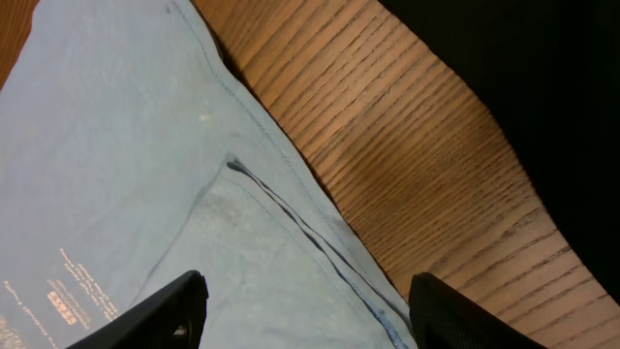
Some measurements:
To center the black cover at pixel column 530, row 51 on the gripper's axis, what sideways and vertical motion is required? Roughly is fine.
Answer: You'd move 10 cm right and 6 cm up.
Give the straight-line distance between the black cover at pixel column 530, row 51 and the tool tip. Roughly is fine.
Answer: Something like 14 cm.
